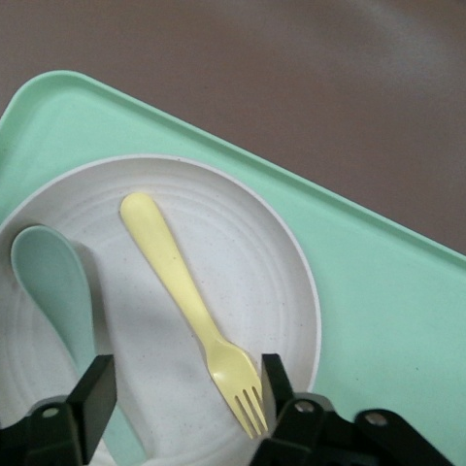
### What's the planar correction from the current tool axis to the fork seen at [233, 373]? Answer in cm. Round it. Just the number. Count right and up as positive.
[2, -3]

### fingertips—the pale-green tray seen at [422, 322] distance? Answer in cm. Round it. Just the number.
17

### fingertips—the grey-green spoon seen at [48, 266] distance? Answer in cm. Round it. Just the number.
10

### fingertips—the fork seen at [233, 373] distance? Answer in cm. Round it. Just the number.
7

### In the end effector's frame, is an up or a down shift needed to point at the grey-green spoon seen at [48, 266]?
up

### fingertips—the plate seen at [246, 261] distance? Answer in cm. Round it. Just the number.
9

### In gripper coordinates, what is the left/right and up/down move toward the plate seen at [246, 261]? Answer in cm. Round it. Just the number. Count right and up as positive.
[3, 3]

